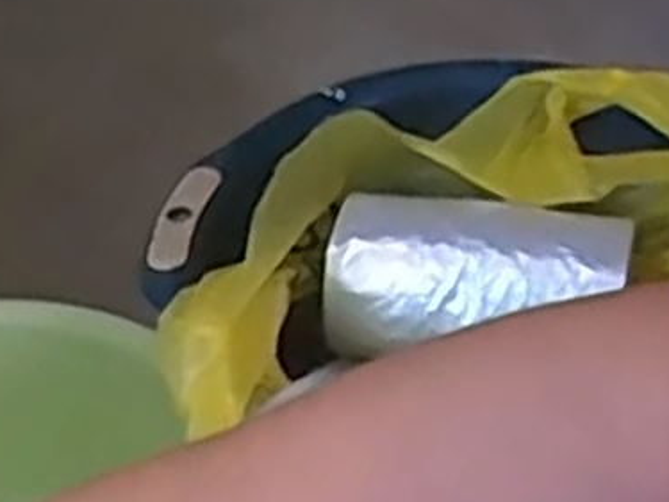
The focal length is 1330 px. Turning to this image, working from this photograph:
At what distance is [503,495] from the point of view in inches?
13.56

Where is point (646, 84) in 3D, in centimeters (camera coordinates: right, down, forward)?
(16.7, -8.9, 70.1)

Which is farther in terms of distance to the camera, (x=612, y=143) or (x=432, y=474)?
(x=612, y=143)

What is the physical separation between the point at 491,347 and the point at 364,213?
14.78 inches

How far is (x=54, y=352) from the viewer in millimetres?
1149

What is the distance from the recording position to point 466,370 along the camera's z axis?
354 millimetres

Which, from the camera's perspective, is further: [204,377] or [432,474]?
[204,377]

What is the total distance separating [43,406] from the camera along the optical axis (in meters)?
1.151

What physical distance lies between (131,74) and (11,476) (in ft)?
2.155

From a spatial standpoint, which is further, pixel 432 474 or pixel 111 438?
pixel 111 438

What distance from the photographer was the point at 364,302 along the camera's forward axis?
714 mm

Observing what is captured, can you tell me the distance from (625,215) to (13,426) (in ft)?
2.065

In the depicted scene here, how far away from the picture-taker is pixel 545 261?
685 millimetres

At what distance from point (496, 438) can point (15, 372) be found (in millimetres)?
860

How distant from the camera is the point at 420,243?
0.710 m

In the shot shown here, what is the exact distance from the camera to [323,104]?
2.534 feet

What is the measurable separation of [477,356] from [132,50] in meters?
1.354

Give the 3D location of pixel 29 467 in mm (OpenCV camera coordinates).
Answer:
(-256, 183, 1156)

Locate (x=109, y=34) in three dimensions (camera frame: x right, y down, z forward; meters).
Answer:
(-0.272, -0.263, 1.661)

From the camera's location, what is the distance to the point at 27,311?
1147mm

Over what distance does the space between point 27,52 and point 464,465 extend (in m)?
1.438

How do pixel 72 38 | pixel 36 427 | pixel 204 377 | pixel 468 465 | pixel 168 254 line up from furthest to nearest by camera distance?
pixel 72 38 → pixel 36 427 → pixel 168 254 → pixel 204 377 → pixel 468 465

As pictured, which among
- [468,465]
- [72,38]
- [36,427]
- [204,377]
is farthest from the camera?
[72,38]
